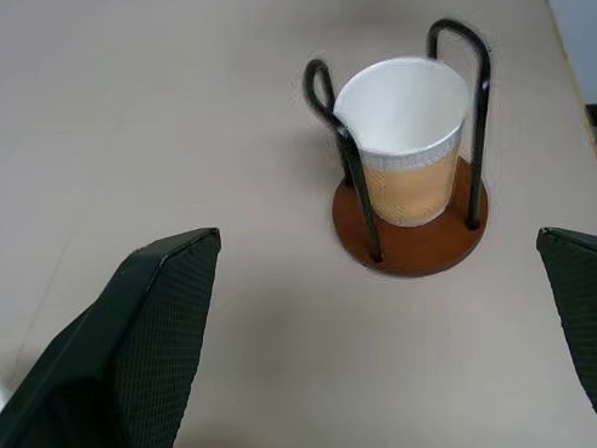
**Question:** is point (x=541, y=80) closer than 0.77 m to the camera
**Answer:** Yes

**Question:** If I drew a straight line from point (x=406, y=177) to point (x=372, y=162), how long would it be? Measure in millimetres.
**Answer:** Best guess: 21 mm.

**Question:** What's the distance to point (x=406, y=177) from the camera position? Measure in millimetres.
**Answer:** Roughly 257 mm.

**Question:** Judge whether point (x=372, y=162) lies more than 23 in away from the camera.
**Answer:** No

